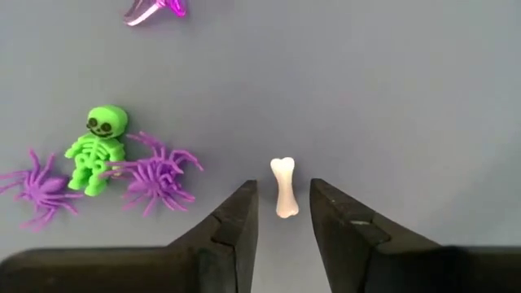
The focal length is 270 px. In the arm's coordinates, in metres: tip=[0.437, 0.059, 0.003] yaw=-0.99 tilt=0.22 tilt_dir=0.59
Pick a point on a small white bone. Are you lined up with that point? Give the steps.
Small white bone: at (284, 186)
Going straight down, the gripper lands at: (287, 191)
Error right in the image ~ -0.001 m
Error up in the image ~ 0.003 m
Image right, in the arm's axes = (cos(yaw), sin(yaw)) = (cos(-0.99), sin(-0.99)) = (0.549, -0.836)
Image up, in the arm's axes = (-sin(yaw), cos(yaw)) = (0.836, 0.549)
Move = error right * image right + error up * image up = -0.001 * (0.549, -0.836) + 0.003 * (0.836, 0.549) = (0.002, 0.002) m
Target = tip + move = (0.437, 0.059) + (0.002, 0.002) = (0.439, 0.061) m
Distance to move = sqrt(0.002**2 + 0.002**2) = 0.003 m
Lined up (within 0.02 m)? 0.003 < 0.02, so yes
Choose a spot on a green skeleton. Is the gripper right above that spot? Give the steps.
Green skeleton: at (96, 150)
Going straight down, the gripper lands at: (287, 191)
Error right in the image ~ -0.069 m
Error up in the image ~ 0.019 m
Image right, in the arm's axes = (cos(yaw), sin(yaw)) = (cos(-0.99), sin(-0.99)) = (0.549, -0.836)
Image up, in the arm's axes = (-sin(yaw), cos(yaw)) = (0.836, 0.549)
Move = error right * image right + error up * image up = -0.069 * (0.549, -0.836) + 0.019 * (0.836, 0.549) = (-0.022, 0.068) m
Target = tip + move = (0.437, 0.059) + (-0.022, 0.068) = (0.415, 0.127) m
Distance to move = sqrt((-0.022)**2 + 0.068**2) = 0.071 m
Lined up (within 0.02 m)? 0.071 >= 0.02, so no
